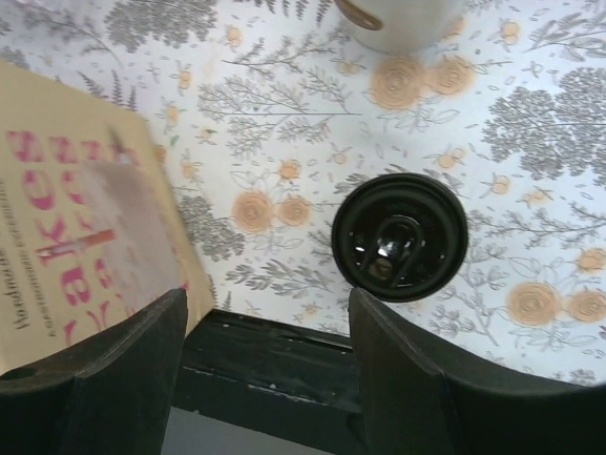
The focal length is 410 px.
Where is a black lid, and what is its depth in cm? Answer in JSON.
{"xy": [399, 228], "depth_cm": 26.6}
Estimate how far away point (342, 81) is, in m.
0.356
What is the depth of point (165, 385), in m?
0.121
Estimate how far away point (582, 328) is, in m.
0.342
